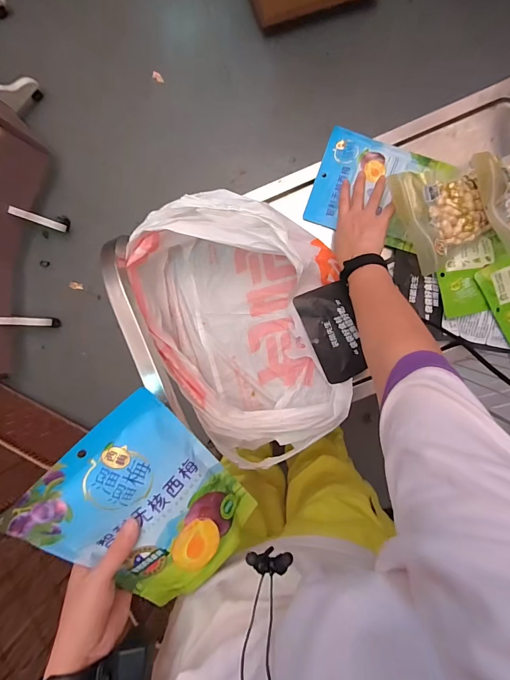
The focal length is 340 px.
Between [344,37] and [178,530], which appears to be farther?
[344,37]

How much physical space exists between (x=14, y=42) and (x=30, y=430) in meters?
1.588

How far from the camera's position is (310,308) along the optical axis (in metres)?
0.556

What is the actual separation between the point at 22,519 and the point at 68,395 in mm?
1274

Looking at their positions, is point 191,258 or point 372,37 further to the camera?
point 372,37

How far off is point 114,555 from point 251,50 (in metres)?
1.722

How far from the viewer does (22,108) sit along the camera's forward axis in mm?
1341

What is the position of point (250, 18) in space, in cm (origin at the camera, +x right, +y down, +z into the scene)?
(-1.3, -132.6, 131.7)

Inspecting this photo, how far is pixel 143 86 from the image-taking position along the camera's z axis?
137.9cm

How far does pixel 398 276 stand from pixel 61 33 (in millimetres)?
1772

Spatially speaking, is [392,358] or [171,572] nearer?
[392,358]

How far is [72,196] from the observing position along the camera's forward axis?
1.405 m

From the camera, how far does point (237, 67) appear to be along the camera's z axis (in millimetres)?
1349

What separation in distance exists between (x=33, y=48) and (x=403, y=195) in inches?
70.62

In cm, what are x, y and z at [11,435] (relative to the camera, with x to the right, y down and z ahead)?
(-78.7, 30.3, 120.1)

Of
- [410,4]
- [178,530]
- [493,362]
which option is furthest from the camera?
[410,4]

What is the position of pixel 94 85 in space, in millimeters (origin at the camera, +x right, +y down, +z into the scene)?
(-653, -1049, 1379)

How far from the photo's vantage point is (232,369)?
611 millimetres

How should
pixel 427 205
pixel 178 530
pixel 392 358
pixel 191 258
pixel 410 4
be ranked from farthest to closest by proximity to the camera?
1. pixel 410 4
2. pixel 191 258
3. pixel 427 205
4. pixel 178 530
5. pixel 392 358

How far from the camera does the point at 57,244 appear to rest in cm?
143.9

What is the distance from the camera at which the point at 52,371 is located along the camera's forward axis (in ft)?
4.827

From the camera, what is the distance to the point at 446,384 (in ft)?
0.862

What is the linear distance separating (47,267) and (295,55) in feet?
4.341
